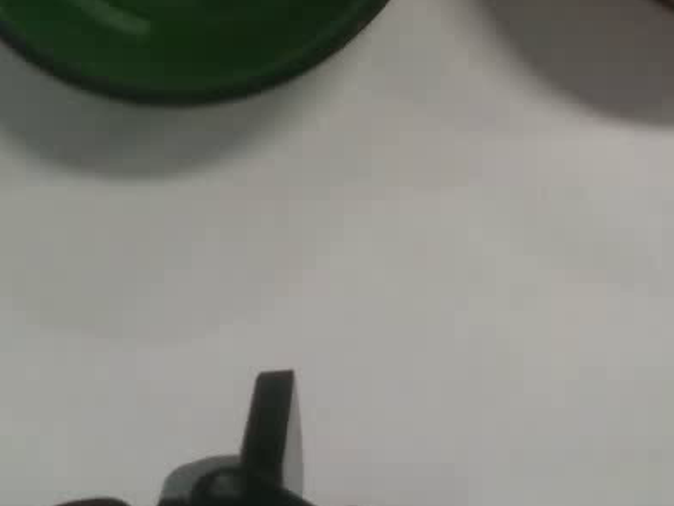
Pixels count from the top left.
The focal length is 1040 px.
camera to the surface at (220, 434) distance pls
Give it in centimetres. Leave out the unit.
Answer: 38.4
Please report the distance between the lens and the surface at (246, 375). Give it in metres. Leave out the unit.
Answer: 0.385
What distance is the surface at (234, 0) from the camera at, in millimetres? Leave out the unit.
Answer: 388
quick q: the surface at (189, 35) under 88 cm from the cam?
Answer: Yes
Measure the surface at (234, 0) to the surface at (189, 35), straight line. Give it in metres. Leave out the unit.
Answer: 0.023
